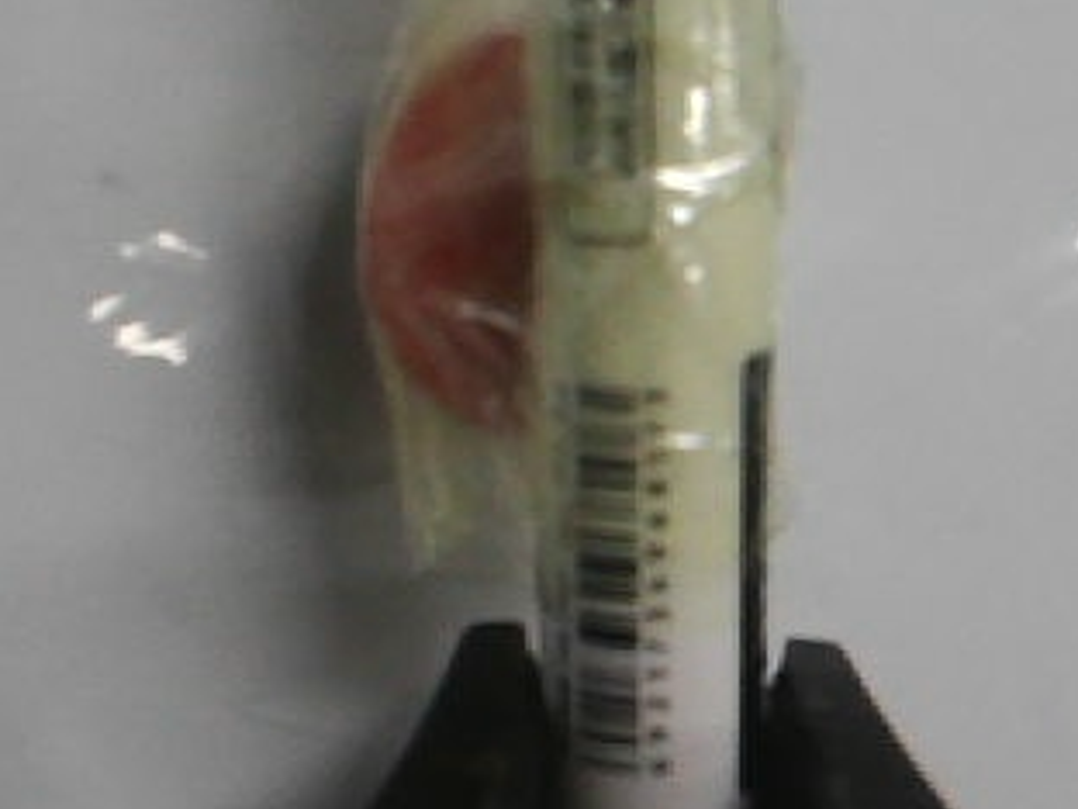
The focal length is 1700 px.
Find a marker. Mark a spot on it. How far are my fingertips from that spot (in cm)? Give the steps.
Where the fingertips would meet: pixel (652, 761), depth ≈ 11.6 cm
Marker: pixel (661, 101), depth ≈ 9.6 cm
Ahead = object depth - fingertip depth = 9.6 - 11.6 = -2.0 cm
Right of the fingertips ≈ 0.1 cm
Down from the fingertips ≈ -4.3 cm
Straight-line distance = sqrt(ahead^2 + right^2 + down^2) = sqrt((-2.0)^2 + 0.1^2 + (-4.3)^2) = 4.7 cm
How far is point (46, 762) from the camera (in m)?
0.128
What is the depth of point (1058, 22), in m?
0.154
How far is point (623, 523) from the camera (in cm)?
10.0
